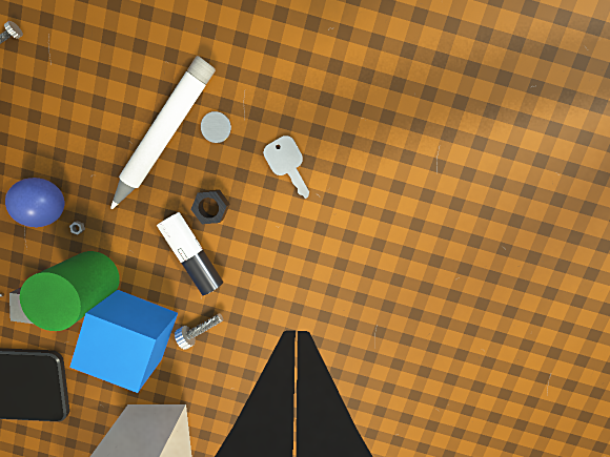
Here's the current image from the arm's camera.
What is the distance between the nut at <203, 213> and the coin at <216, 127>, measured point to point? Tell me briefly.
Answer: That's roughly 7.0 centimetres.
which is deeper the bolt at <189, 334> or the cylinder at <68, 290>
Tell me briefly.
Answer: The bolt.
Estimate how far from the lens the key at <286, 161> is. Tell me briefly.
Answer: 31.8 centimetres, roughly.
How far off is the nut at <203, 213> from whoever took this picture? Tell me briefly.
Answer: 32.5 centimetres from the camera.
camera to the coin at <216, 127> distance pls
Tell me briefly.
Answer: I'd say 31.6 centimetres.
Quick one: depth of the marker at <163, 127>? Tell me briefly.
Answer: Looks like 30.2 centimetres.
Along the viewing direction, how far away is the block at <123, 339>? Tell me briefly.
Answer: Its depth is about 30.5 centimetres.
